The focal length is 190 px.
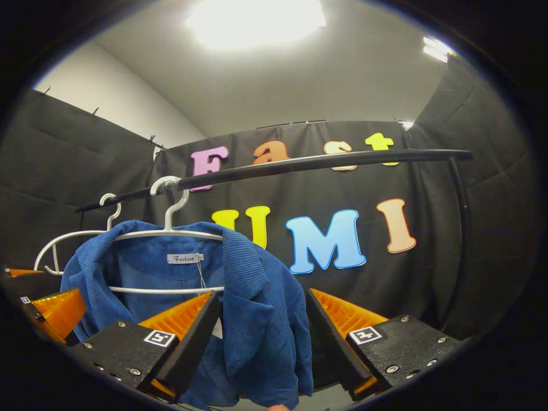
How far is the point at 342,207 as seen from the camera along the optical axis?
856mm

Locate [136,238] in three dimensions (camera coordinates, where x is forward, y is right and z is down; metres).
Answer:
(0.203, -0.192, 0.052)

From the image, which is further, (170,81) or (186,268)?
(170,81)

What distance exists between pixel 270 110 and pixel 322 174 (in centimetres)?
198.8

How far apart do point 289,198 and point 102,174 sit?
44.28 inches

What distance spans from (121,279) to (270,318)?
0.230 meters

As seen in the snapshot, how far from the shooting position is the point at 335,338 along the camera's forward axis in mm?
69

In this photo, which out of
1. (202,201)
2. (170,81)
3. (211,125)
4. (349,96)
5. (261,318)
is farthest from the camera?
(211,125)

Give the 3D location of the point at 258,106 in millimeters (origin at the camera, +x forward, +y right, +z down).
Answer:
(2246, -178, -1581)

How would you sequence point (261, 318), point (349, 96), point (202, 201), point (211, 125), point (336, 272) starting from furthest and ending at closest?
point (211, 125) > point (349, 96) > point (202, 201) > point (336, 272) > point (261, 318)

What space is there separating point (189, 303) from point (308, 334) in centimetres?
31.6

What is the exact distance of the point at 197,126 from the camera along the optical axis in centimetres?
254.7

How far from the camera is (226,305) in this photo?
216 mm

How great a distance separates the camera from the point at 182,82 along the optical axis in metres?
1.552

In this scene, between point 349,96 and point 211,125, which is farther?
point 211,125

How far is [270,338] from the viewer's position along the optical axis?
0.218 metres

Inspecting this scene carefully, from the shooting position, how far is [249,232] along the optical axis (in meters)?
0.901

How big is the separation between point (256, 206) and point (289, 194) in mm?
183

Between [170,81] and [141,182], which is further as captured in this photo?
[170,81]

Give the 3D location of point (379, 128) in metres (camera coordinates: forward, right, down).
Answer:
(0.978, 0.706, -0.566)

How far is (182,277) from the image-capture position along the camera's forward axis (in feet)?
0.750

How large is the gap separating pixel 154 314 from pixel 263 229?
0.714m

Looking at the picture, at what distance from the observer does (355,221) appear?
2.686 feet
